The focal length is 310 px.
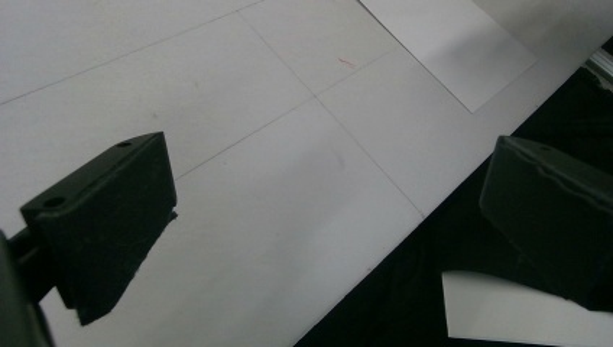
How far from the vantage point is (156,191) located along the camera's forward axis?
0.080 metres

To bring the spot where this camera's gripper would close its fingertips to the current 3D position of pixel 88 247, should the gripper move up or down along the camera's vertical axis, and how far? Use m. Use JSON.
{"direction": "down", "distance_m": 0.018}

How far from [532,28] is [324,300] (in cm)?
31.7

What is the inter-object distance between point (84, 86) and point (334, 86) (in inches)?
6.22

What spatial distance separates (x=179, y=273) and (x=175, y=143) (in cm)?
7.4

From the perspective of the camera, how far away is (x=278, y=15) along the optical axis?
240 mm

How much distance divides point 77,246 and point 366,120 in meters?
0.188

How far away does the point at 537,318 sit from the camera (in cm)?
19.8

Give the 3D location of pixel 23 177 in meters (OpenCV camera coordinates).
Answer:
(-0.146, 0.002, 0.161)

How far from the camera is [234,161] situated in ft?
0.612

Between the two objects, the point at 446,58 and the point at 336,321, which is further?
the point at 446,58

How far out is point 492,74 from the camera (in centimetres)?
25.9

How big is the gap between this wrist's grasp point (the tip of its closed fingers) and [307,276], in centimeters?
8.5

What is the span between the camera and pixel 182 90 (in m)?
0.199

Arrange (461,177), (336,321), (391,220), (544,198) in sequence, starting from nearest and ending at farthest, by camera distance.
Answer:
(544,198)
(336,321)
(391,220)
(461,177)

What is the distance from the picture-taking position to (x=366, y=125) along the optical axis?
215 mm

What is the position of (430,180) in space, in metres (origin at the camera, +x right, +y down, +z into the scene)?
(0.082, 0.004, 0.208)

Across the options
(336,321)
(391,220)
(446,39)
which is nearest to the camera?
(336,321)

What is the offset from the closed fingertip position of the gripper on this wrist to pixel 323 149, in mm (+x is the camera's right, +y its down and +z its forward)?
(6, -11, 93)

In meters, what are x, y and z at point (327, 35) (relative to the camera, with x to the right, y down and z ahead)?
(0.016, -0.107, 0.242)

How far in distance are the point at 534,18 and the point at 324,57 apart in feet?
0.744

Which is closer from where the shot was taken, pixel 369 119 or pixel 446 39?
pixel 369 119

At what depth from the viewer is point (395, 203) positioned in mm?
196

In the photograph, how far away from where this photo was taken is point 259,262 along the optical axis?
0.546 ft

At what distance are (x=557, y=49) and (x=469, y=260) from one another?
222 mm

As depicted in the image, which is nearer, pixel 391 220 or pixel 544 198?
pixel 544 198

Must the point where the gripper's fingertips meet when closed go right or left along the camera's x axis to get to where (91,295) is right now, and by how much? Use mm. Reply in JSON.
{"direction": "left", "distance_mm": 46}
